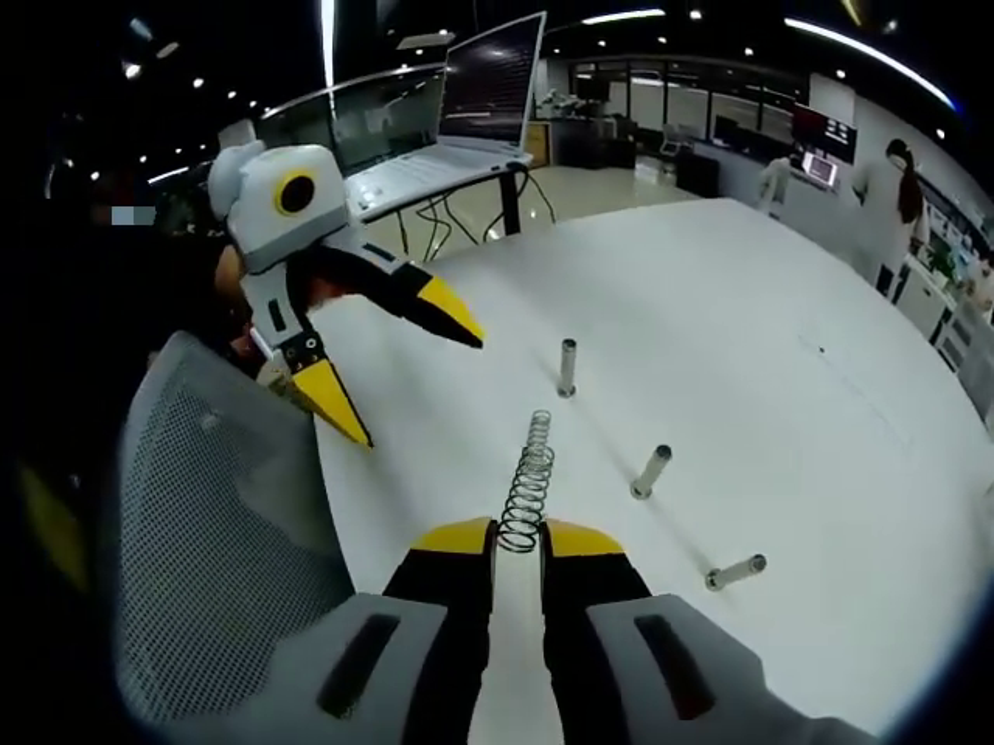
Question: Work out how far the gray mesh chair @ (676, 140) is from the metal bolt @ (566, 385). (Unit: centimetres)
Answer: 561.9

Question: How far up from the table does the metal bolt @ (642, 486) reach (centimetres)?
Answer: 5.8

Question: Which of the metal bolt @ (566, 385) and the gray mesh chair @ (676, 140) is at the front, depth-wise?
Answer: metal bolt

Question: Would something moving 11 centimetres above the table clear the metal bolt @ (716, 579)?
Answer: Yes.

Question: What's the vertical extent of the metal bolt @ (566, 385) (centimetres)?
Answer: 5.8

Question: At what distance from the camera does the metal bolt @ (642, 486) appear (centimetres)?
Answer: 21.2

